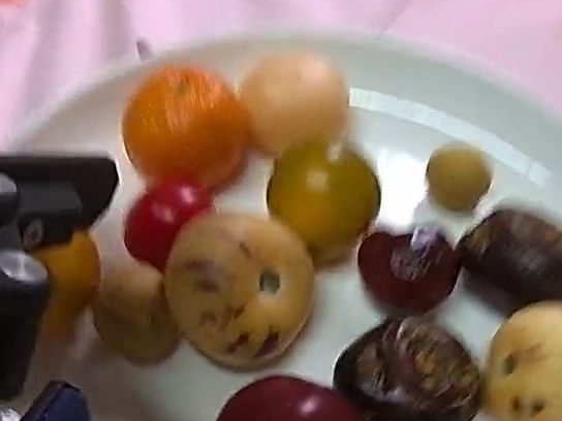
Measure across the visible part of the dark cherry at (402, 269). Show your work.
Physical span ≈ 3.3 cm
Edge pixels: (358, 269), (460, 269)
Span in pixels = 460 - 358 = 102 px
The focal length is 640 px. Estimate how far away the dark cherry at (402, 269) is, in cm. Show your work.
Distance from the camera = focal length · physical span / span in pixels = 640 · 3.3 / 102 = 20.7 cm
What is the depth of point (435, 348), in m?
0.181
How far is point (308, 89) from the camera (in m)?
0.240
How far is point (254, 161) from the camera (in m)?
0.250
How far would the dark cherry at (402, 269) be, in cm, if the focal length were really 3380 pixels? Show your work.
Distance from the camera = focal length · physical span / span in pixels = 3380 · 3.3 / 102 = 109.4 cm
